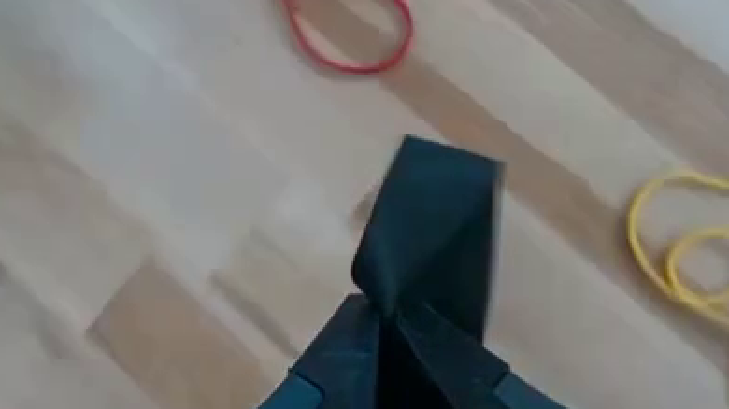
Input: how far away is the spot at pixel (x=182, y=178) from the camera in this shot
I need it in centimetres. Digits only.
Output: 20.8
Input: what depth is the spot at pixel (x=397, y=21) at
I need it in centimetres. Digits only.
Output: 20.6
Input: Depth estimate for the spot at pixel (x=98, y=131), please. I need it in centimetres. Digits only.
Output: 20.9
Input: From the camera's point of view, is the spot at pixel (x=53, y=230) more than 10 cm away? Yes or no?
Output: yes
